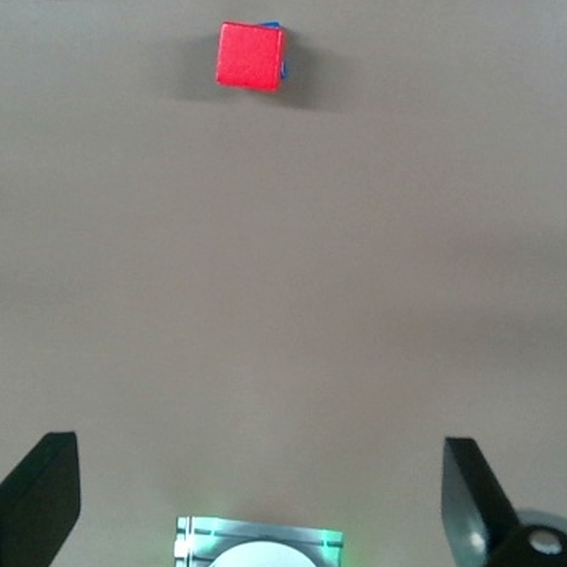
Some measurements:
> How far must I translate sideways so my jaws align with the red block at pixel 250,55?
That's 3.2 cm left.
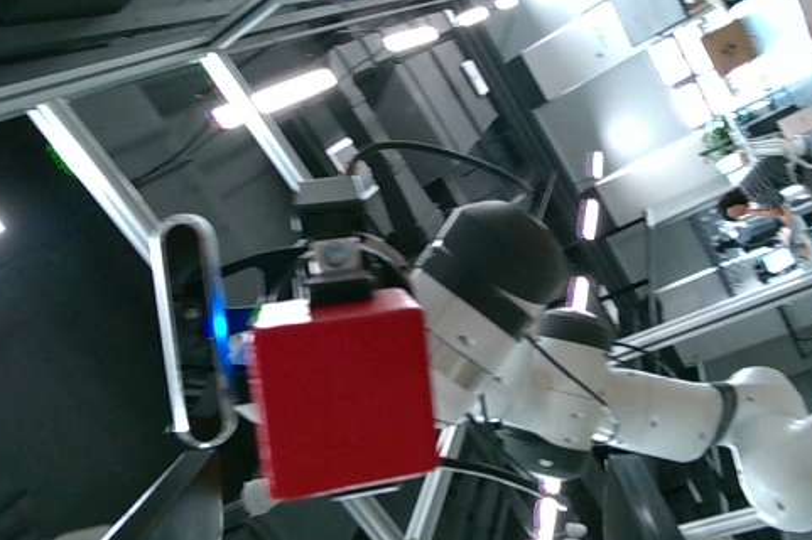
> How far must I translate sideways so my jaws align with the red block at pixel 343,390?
That's 4.3 cm left.
